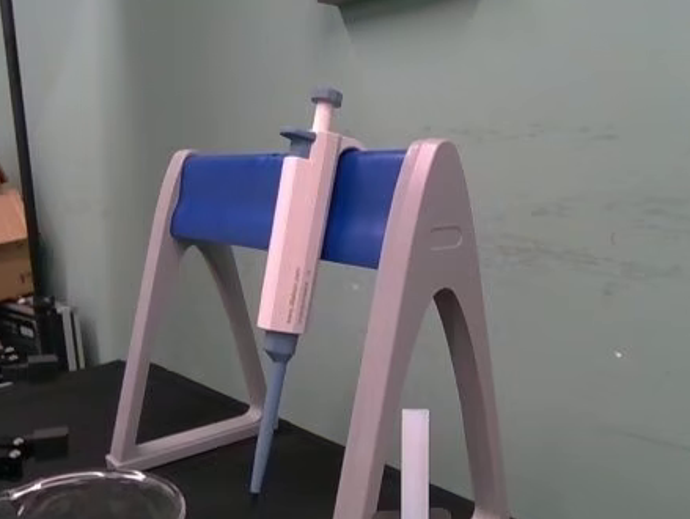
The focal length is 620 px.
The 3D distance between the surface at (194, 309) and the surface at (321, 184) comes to 96.8 cm.
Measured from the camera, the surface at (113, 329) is 157.0 cm away.
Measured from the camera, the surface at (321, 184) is 36.7 cm away.
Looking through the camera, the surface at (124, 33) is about 133.4 cm away.
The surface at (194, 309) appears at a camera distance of 127.8 cm.
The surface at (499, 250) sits 75.0 cm from the camera.
